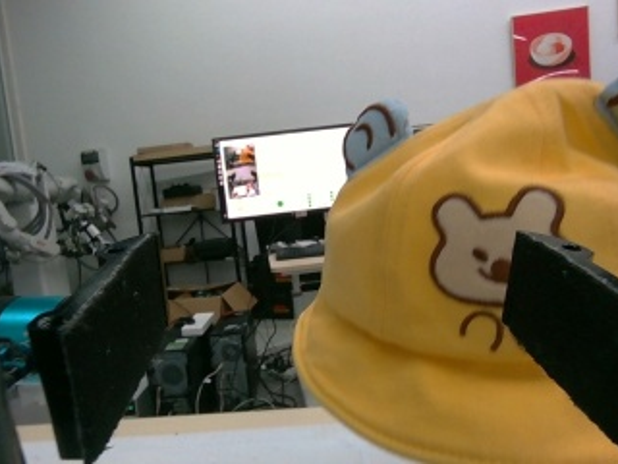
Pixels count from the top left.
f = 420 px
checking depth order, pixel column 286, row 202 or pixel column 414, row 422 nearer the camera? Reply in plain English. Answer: Weighing pixel column 286, row 202 against pixel column 414, row 422 for camera distance, the nearer is pixel column 414, row 422.
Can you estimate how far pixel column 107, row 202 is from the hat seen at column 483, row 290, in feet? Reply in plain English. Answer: The estimated distance from pixel column 107, row 202 to the hat seen at column 483, row 290 is 11.2 ft.
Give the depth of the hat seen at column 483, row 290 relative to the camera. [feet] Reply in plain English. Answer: By my estimate, the hat seen at column 483, row 290 is 0.5 ft from the camera.
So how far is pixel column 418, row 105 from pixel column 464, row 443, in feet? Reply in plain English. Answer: The straight-line distance between pixel column 418, row 105 and pixel column 464, row 443 is 10.1 ft.
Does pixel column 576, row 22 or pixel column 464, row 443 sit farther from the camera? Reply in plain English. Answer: Comparing how far pixel column 576, row 22 and pixel column 464, row 443 are from the camera, the farther is pixel column 576, row 22.
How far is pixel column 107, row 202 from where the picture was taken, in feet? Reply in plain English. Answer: Pixel column 107, row 202 lies at roughly 10.3 ft from the camera.
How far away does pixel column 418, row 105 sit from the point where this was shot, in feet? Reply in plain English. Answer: Pixel column 418, row 105 appears at a camera distance of 9.7 ft.
